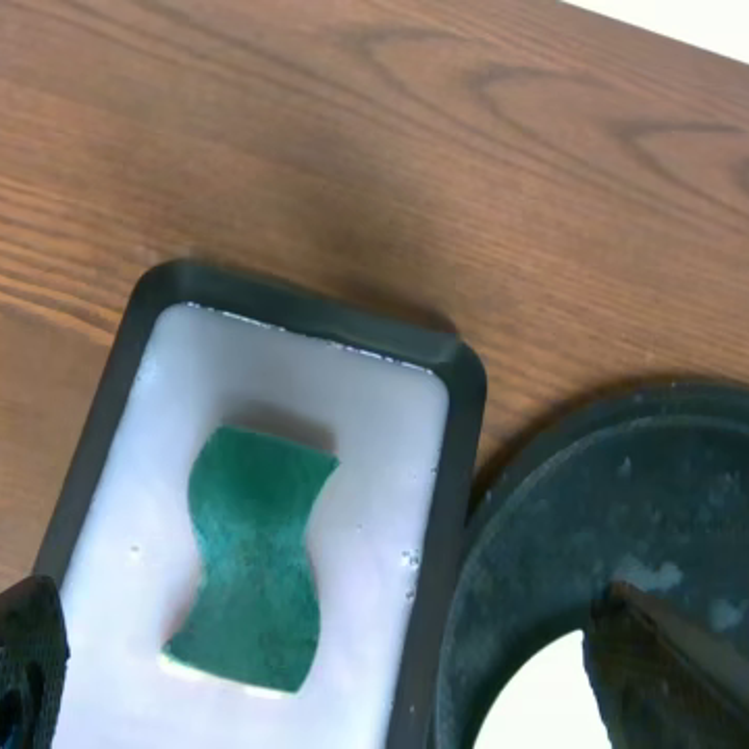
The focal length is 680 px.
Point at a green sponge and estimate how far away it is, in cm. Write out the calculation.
Position in the image: (246, 641)
Endpoints: (236, 678), (272, 435)
Apparent span = √((272 − 236)² + (678 − 435)²) = 246 px
Real span ≈ 11.3 cm
Distance from the camera = focal length × real span / apparent span = 680 × 11.3 / 246 = 31.2 cm
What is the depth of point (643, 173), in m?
0.458
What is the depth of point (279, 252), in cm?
39.9
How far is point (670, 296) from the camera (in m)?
0.432
